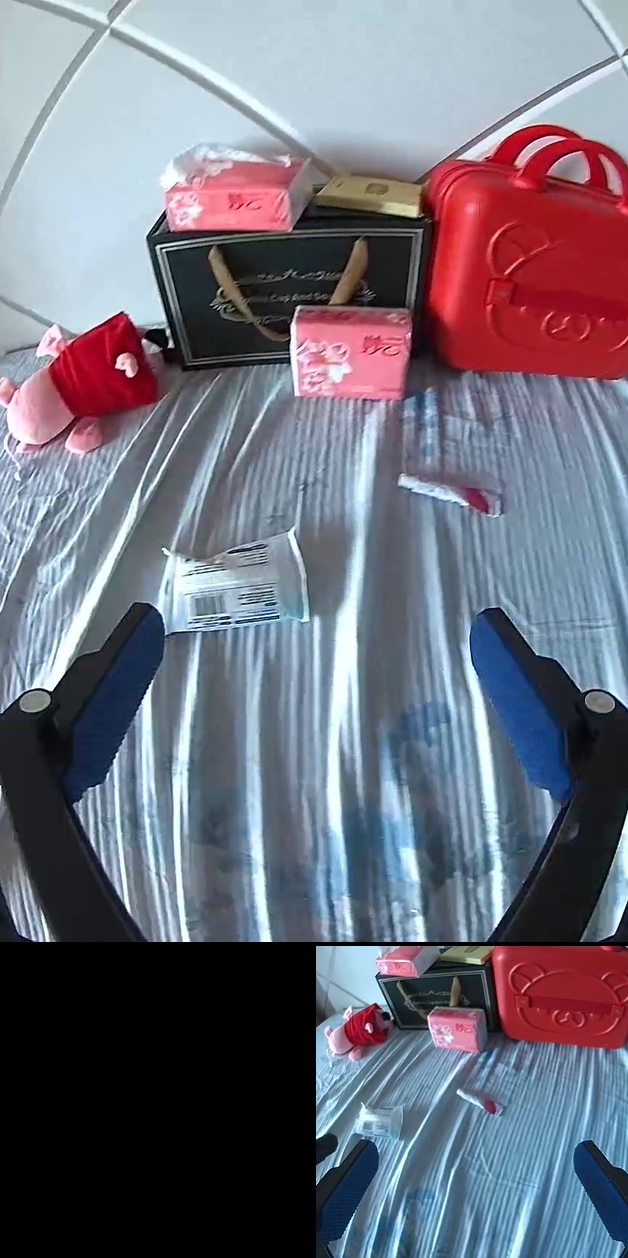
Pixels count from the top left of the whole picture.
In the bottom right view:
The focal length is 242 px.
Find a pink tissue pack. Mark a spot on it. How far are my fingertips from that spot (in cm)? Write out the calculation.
Where the fingertips would meet: pixel (478, 1138), depth ≈ 12.9 cm
Pink tissue pack: pixel (457, 1030), depth ≈ 50.5 cm
Forward = object depth − fingertip depth = 50.5 − 12.9 = 37.6 cm
Right of the fingertips ≈ -4.0 cm
Down from the fingertips ≈ -12.5 cm
Total distance = √(forward² + right² + down²) = √(37.6² + (-4.0)² + (-12.5)²) = 39.8 cm
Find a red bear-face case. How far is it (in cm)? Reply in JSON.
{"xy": [570, 1001], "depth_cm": 40.2}
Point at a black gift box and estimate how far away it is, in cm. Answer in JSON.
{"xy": [437, 997], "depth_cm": 52.3}
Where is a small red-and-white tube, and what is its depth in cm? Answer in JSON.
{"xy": [481, 1102], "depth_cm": 45.3}
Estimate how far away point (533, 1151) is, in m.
0.384
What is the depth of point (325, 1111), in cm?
50.6
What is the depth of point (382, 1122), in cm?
44.2
